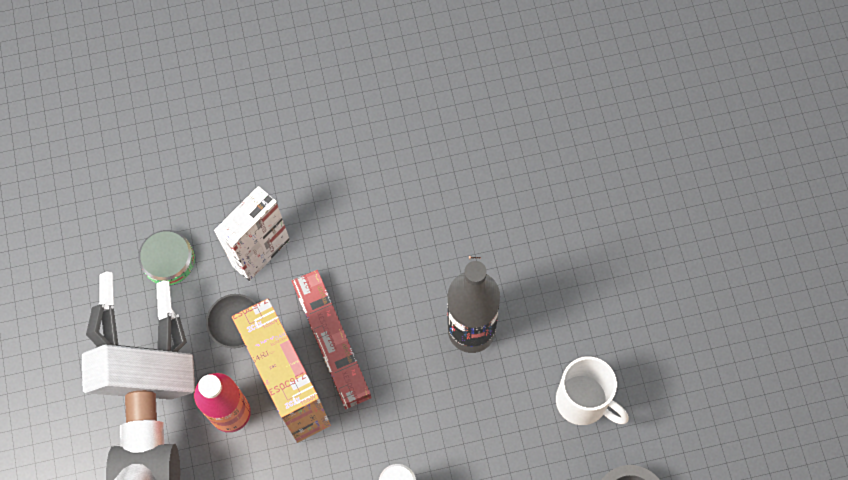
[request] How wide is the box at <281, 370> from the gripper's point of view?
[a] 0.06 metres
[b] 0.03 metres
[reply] [a] 0.06 metres
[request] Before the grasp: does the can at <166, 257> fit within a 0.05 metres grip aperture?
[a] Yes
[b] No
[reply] [b] No
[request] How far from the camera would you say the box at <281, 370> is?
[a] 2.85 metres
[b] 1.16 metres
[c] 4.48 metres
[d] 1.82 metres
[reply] [d] 1.82 metres
